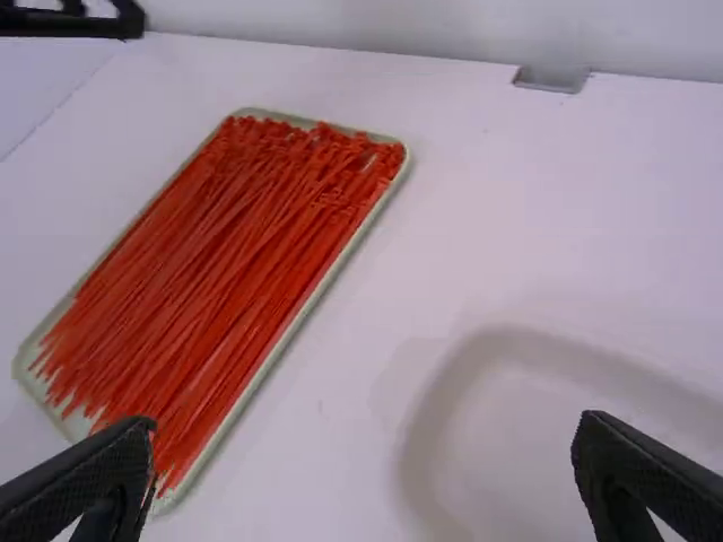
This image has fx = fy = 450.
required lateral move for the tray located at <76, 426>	left
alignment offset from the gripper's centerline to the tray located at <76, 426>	25 centimeters to the left, 21 centimeters down
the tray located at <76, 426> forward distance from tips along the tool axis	21 centimeters
